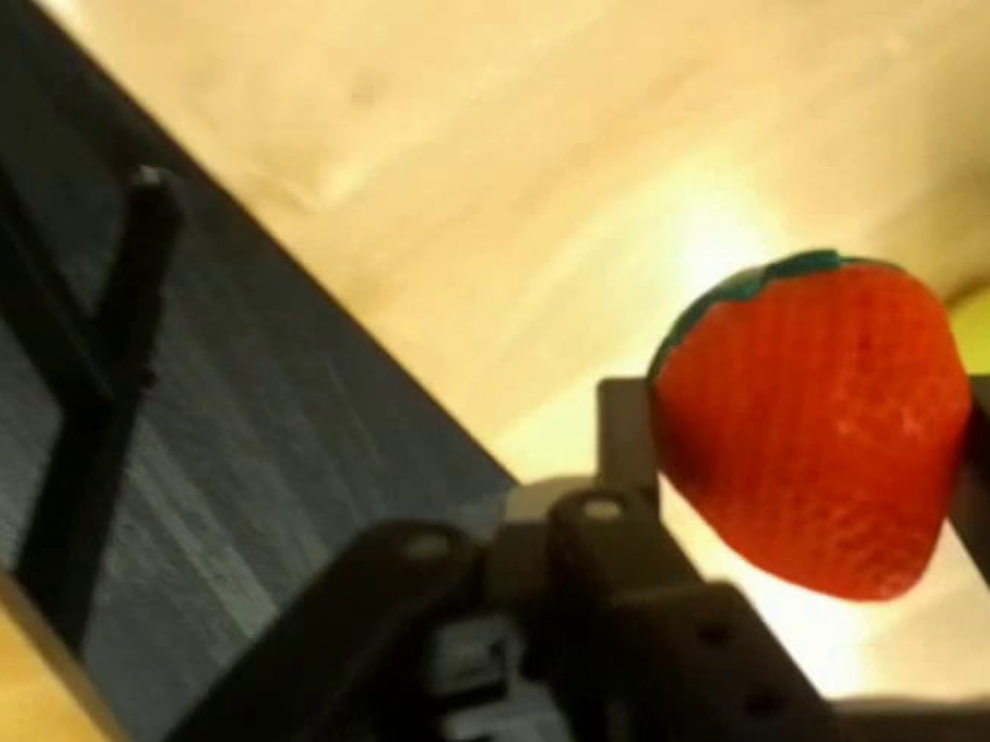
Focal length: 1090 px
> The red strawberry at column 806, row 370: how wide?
4.4cm.
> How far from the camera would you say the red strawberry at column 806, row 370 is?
14.8cm.
